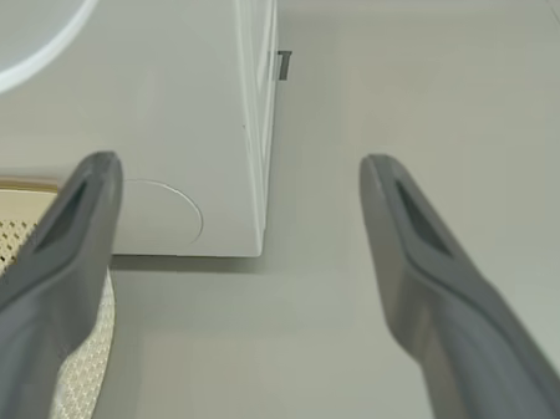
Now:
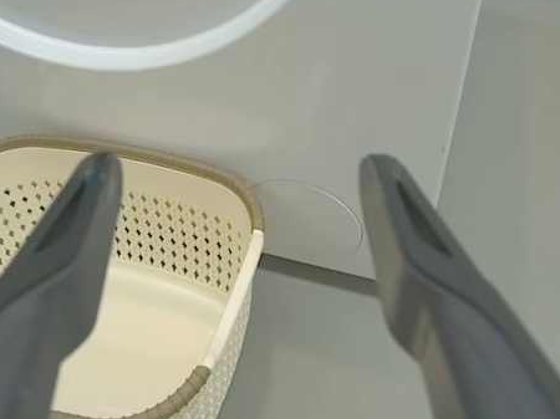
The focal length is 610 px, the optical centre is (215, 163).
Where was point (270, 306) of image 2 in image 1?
[131, 301]
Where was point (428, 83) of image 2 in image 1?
[219, 77]
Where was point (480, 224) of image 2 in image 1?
[313, 196]
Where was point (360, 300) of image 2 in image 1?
[217, 280]
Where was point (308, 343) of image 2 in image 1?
[174, 327]
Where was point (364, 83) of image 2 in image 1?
[168, 85]
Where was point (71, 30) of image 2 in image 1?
out of view
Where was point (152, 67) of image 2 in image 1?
out of view
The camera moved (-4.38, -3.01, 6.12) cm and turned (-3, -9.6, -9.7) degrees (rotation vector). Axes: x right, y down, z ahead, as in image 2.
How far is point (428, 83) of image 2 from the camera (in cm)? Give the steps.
Match in image 1: (219, 77)
Lens distortion: small
Without the rotation = (219, 77) rotated by (3, 9.6, 9.7) degrees = (340, 53)
Parallax in x = 340 - 428 = -88 px
Pixels from centre = 340 - 215 = 125 px
Depth = (focal length * move right - pixels from centre * move ahead) / parallax = (610 * (-4.38) - 125 * 6.12) / (-88) = (-2671.8 - 765) / (-88) = -3436.8 / (-88) = 39.1 cm
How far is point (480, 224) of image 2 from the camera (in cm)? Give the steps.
Match in image 1: (313, 196)
Lens distortion: small
Without the rotation = (313, 196) rotated by (3, 9.6, 9.7) degrees = (416, 190)
Parallax in x = 416 - 480 = -64 px
Pixels from centre = 416 - 215 = 201 px
Depth = (focal length * move right - pixels from centre * move ahead) / parallax = (610 * (-4.38) - 201 * 6.12) / (-64) = (-2671.8 - 1230.12) / (-64) = -3901.92 / (-64) = 61.0 cm
